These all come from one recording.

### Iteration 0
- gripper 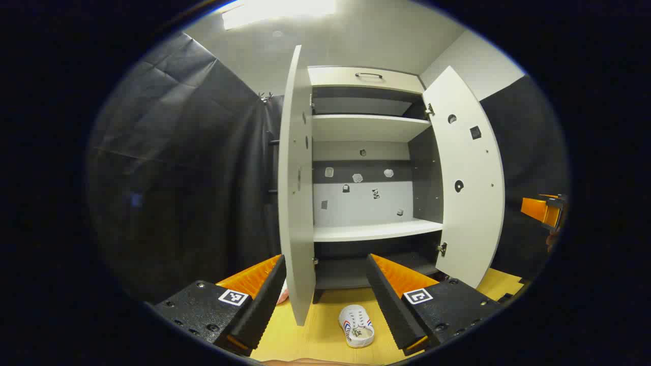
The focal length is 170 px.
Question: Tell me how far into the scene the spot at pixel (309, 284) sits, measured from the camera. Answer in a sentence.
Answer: The estimated depth of the spot at pixel (309, 284) from the camera is 13.4 inches.

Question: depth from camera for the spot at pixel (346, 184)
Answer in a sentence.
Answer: The depth of the spot at pixel (346, 184) is 31.5 inches.


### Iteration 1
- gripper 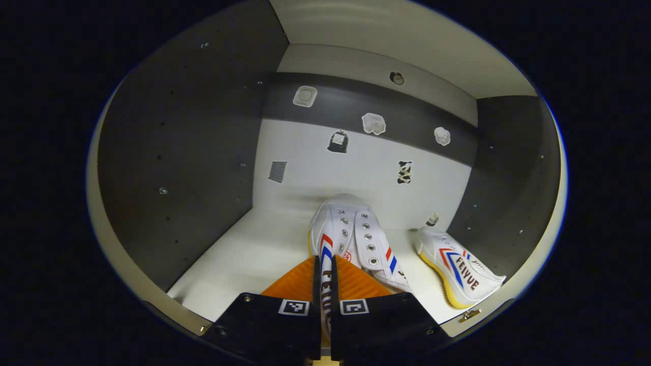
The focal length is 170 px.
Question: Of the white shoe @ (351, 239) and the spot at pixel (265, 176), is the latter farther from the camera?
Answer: Yes

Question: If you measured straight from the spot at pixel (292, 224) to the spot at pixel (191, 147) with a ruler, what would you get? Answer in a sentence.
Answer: The direct distance between the spot at pixel (292, 224) and the spot at pixel (191, 147) works out to 9.4 inches.

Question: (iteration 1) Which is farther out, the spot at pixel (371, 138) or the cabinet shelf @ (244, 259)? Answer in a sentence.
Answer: Of the spot at pixel (371, 138) and the cabinet shelf @ (244, 259), the more remote from the camera is the spot at pixel (371, 138).

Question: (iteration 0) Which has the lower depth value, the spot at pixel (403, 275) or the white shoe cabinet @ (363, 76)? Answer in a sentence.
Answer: Depth-wise, of the spot at pixel (403, 275) and the white shoe cabinet @ (363, 76), the nearer is the spot at pixel (403, 275).

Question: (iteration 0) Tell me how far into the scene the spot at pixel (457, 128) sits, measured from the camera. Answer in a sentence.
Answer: The range from the camera to the spot at pixel (457, 128) is 14.3 inches.

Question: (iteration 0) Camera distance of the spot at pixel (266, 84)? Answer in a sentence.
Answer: The estimated depth of the spot at pixel (266, 84) from the camera is 45.0 inches.

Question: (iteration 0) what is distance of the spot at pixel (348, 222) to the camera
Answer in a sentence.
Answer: The spot at pixel (348, 222) has a depth from the camera of 31.0 inches.

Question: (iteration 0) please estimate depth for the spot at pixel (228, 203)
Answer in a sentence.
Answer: The camera sees the spot at pixel (228, 203) at a depth of 27.8 inches.

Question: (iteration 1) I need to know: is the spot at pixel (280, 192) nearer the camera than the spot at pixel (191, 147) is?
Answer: No

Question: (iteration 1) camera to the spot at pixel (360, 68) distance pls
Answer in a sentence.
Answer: Looking through the camera, the spot at pixel (360, 68) is about 9.4 inches away.

